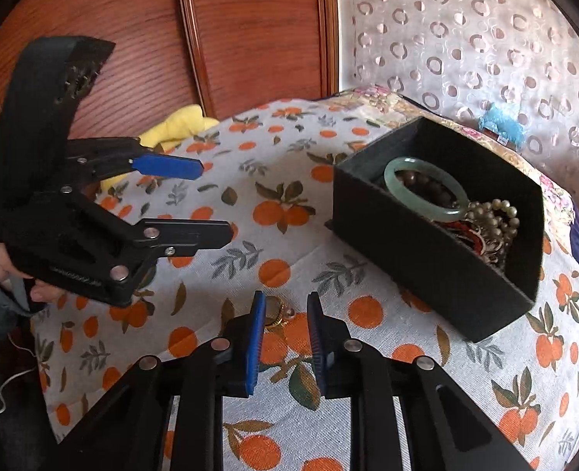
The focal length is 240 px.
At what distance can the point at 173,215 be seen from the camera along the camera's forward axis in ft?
0.655

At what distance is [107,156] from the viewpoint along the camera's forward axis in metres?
0.121

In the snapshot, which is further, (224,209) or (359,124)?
(359,124)

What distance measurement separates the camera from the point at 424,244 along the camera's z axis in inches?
4.04

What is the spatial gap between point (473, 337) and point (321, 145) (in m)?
0.227

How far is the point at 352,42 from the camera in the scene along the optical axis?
1.548m

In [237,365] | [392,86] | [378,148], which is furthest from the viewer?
[392,86]

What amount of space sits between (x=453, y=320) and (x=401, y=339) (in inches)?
1.37

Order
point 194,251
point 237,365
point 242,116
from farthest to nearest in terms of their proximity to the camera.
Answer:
point 242,116 > point 194,251 > point 237,365

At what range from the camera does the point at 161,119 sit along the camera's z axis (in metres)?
0.682

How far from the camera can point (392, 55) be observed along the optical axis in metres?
1.411

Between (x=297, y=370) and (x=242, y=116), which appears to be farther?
(x=242, y=116)

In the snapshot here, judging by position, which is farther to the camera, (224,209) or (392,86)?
(392,86)

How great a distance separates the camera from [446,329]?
0.113m

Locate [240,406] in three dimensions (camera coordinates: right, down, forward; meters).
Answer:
(-0.026, 0.090, 0.100)

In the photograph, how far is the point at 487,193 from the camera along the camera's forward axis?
149 millimetres

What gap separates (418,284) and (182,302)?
14.9 cm

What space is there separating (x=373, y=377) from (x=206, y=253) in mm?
141

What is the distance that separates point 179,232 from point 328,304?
0.301 ft

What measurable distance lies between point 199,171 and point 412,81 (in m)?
2.059

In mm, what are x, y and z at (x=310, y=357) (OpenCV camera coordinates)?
(12, 65, 116)

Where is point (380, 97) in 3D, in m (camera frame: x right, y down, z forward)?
(0.487, -0.741, 1.059)

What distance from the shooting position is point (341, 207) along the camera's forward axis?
0.140m
